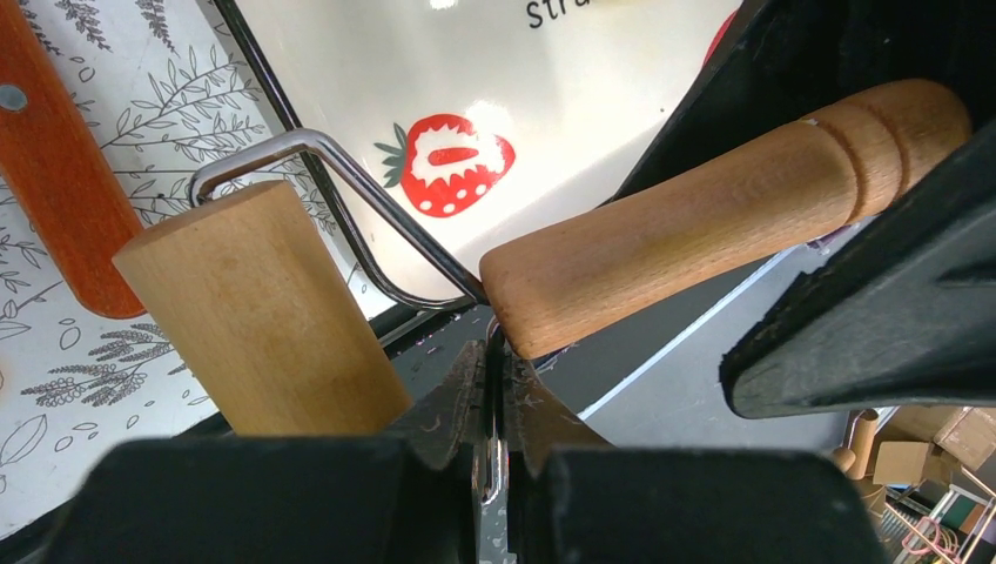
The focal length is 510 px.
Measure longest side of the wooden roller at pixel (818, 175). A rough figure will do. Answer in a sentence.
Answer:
In the real world, the longest dimension of the wooden roller at pixel (818, 175) is about 0.11 m.
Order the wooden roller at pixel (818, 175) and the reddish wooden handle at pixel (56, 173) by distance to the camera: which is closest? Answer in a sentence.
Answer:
From the camera's viewpoint, the closer of the wooden roller at pixel (818, 175) and the reddish wooden handle at pixel (56, 173) is the wooden roller.
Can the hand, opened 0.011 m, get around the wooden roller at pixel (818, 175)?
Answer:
Nope
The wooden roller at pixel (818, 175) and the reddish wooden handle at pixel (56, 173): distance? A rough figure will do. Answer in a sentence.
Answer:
The direct distance between the wooden roller at pixel (818, 175) and the reddish wooden handle at pixel (56, 173) works out to 0.21 m.
